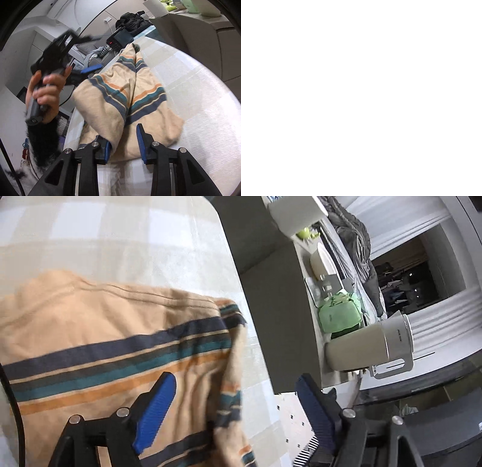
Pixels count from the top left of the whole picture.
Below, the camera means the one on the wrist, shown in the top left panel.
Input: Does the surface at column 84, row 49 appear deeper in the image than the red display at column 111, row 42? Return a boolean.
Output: True
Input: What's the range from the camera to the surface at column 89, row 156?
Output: 6.3 cm
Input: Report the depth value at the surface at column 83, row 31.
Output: 188.7 cm
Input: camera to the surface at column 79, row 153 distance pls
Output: 6.8 cm
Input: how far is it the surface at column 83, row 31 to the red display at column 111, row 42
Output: 200.9 cm
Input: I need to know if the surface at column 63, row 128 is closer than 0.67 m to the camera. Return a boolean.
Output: False
